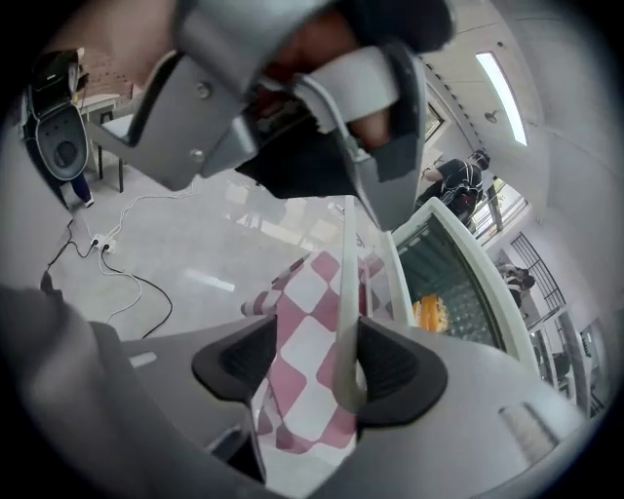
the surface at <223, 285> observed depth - 0.8 m
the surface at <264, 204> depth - 1.5 m
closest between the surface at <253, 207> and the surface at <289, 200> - the surface at <253, 207>
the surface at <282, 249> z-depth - 1.3 m
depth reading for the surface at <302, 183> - 0.1 m
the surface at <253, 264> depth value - 1.0 m
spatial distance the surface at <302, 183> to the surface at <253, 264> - 1.1 m
